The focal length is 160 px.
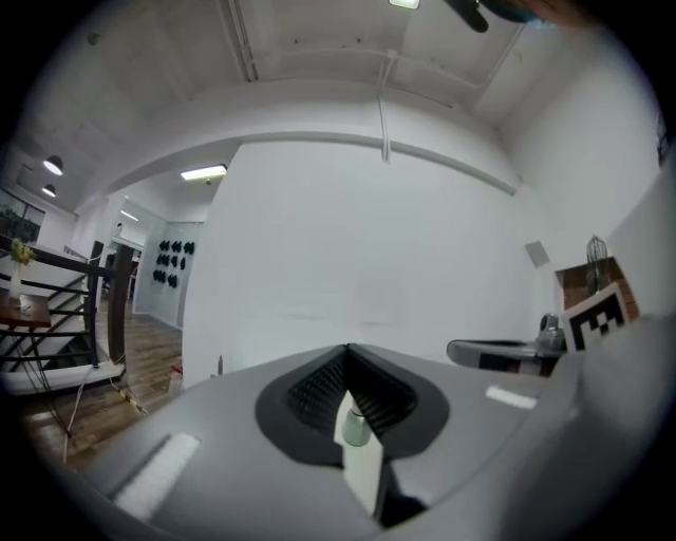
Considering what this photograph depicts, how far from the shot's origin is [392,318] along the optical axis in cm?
68.1

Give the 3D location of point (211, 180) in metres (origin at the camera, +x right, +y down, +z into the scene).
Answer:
(-2.421, -1.676, 2.292)

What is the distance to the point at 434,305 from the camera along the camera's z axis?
696mm

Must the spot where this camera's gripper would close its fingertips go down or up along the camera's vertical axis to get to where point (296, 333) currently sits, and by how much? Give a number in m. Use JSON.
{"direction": "down", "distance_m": 0.230}

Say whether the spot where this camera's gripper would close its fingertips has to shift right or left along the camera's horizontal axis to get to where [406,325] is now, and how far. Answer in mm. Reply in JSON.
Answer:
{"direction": "right", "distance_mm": 295}

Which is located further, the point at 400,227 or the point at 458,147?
the point at 458,147

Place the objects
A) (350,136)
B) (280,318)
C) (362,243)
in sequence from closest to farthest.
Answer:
(280,318), (362,243), (350,136)

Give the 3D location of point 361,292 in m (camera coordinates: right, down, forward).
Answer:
(0.097, 0.105, 0.699)

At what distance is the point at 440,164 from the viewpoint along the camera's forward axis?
2.901ft

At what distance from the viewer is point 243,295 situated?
0.68 metres

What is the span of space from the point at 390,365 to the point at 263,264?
0.74m

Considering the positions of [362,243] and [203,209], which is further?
[203,209]

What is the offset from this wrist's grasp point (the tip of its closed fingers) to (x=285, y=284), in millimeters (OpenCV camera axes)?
(-252, 19, 583)

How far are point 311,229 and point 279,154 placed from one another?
0.59 metres

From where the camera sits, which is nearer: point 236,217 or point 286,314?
point 286,314

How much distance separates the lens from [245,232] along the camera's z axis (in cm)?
73.4

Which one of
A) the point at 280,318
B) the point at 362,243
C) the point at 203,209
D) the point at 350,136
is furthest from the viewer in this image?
the point at 203,209

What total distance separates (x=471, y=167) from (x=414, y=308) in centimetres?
112.1

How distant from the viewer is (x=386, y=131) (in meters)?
0.85

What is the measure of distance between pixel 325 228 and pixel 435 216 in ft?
2.02

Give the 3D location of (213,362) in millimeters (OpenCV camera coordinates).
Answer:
(-627, 470, 599)

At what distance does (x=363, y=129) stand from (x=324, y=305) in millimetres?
1115

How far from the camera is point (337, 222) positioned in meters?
0.76

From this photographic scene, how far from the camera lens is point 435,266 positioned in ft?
2.41

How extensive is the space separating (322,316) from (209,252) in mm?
688

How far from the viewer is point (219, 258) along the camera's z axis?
0.70 metres

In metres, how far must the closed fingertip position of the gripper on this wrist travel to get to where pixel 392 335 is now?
0.65
